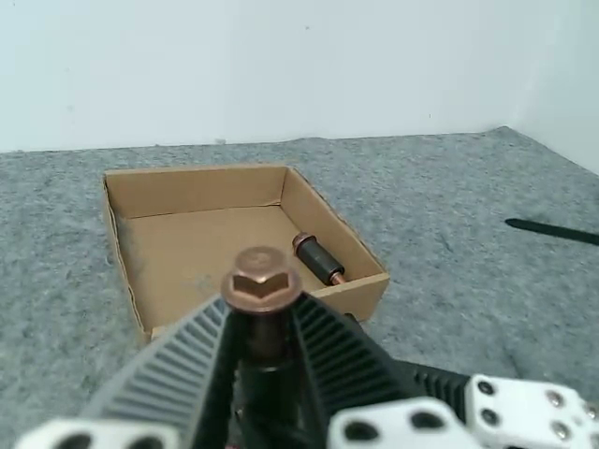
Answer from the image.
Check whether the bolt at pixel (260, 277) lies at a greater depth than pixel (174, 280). No
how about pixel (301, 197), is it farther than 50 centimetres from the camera No
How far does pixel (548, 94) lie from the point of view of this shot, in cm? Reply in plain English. From where the picture was taken, pixel (548, 94) is about 67.8 centimetres away.
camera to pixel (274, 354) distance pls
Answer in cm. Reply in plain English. From the viewpoint of this photo, pixel (274, 354) is 11.7 centimetres away.
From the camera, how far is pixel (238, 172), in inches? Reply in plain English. Pixel (238, 172) has a depth from the camera of 14.1 inches.
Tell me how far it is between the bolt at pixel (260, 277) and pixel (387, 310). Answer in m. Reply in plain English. The estimated distance from pixel (387, 310) to the bolt at pixel (260, 277) is 0.236 metres.
